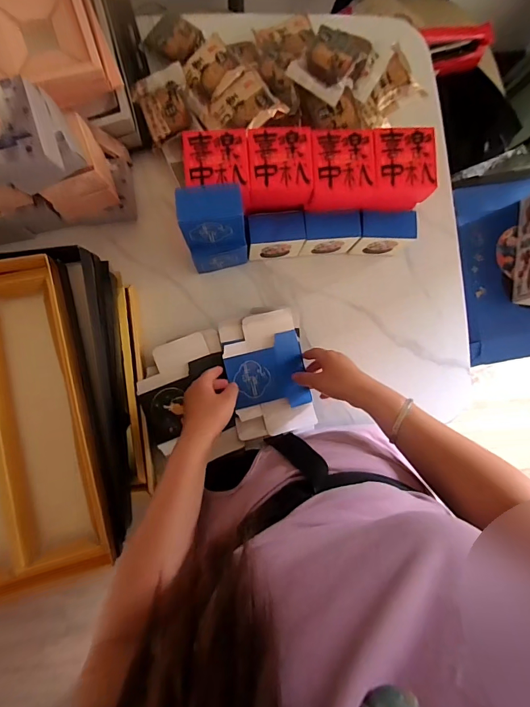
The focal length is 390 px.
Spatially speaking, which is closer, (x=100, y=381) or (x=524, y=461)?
(x=100, y=381)

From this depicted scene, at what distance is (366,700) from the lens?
19.9 centimetres

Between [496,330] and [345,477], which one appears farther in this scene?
[496,330]

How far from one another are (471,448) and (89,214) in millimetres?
610

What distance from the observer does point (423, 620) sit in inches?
9.01

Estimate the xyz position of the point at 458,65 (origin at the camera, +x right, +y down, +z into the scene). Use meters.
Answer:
(0.489, -0.729, 1.009)

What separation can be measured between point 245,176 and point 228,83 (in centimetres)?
22.1

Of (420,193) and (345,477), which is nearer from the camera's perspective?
(345,477)

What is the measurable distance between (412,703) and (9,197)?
2.148 feet

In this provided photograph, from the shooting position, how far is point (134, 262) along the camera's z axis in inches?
25.92

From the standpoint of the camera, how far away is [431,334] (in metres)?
0.691

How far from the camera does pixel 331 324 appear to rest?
692 mm

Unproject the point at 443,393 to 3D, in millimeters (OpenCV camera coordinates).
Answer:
(308, 68, 690)

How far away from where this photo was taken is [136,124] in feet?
2.074

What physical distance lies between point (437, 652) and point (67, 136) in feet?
2.005

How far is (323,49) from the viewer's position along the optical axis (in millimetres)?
616

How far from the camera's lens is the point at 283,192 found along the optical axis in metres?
0.540

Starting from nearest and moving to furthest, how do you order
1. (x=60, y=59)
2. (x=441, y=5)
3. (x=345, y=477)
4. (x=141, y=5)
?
(x=345, y=477), (x=60, y=59), (x=141, y=5), (x=441, y=5)

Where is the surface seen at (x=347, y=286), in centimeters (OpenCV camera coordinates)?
(14.2, -11.7, 68.8)

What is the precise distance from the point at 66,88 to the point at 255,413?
1.743 ft

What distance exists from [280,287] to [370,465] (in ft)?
1.140

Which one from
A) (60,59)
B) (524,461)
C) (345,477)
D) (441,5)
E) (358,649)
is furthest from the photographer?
(524,461)

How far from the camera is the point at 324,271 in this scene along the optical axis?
0.681m
